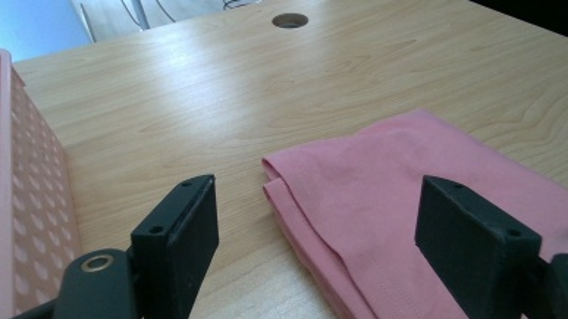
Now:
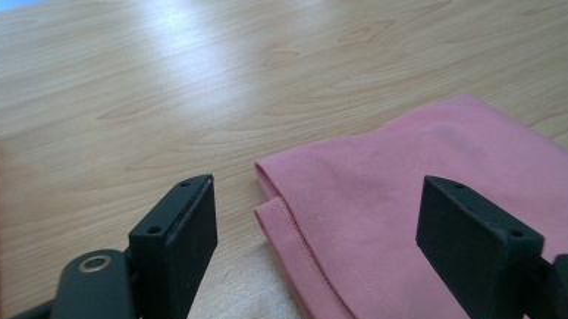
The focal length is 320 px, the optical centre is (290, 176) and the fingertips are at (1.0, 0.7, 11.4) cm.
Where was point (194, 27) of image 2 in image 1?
[210, 62]
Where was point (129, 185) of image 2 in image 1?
[168, 178]
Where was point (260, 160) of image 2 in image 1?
[266, 156]
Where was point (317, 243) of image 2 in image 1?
[312, 214]
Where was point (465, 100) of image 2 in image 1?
[420, 114]
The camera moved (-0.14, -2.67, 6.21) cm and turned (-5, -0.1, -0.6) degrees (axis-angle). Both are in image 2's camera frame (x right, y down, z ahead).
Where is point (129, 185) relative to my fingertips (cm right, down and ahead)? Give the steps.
Same point in image 1: (168, 178)
Lens distortion: small
With the camera's turn undone = (168, 178) rotated by (5, 0.1, 0.6) degrees = (168, 149)
Parallax in x = 168 - 129 = 39 px
Pixels from centre = 168 - 290 = -122 px
Depth = (focal length * move right - pixels from centre * move ahead) / parallax = (320 * (-0.14) - (-122) * 6.21) / 39 = (-44.8 - (-757.62)) / 39 = 712.82 / 39 = 18.3 cm
Right of the camera = (x - centre x) * depth / focal length = (129 - 290) * 18.3 / 320 = -9.2 cm
Down from the camera = (y - centre y) * depth / focal length = (185 - 176) * 18.3 / 320 = 0.5 cm
Offset = (right, down, depth) - fingertips = (-9.2, 0.5, 18.3) - (1.0, 0.7, 11.4) = (-10.2, -0.2, 6.9) cm
If I closed now, would that point be between the fingertips? no
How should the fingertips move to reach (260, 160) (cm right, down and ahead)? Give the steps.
Same point in image 1: (266, 156)
Lens distortion: small
With the camera's turn undone = (266, 156) rotated by (5, 0.1, 0.6) degrees = (267, 127)
Parallax in y = 127 - 160 = -33 px
Pixels from centre = 127 - 176 = -49 px
Depth = (focal length * move down - pixels from centre * move ahead) / parallax = (320 * (-2.67) - (-49) * 6.21) / (-33) = (-854.4 - (-304.29)) / (-33) = -550.11 / (-33) = 16.7 cm
Right of the camera = (x - centre x) * depth / focal length = (260 - 290) * 16.7 / 320 = -1.6 cm
Down from the camera = (y - centre y) * depth / focal length = (160 - 176) * 16.7 / 320 = -0.8 cm
Offset = (right, down, depth) - fingertips = (-1.6, -0.8, 16.7) - (1.0, 0.7, 11.4) = (-2.6, -1.5, 5.3) cm
If I closed now, would that point be between the fingertips? no
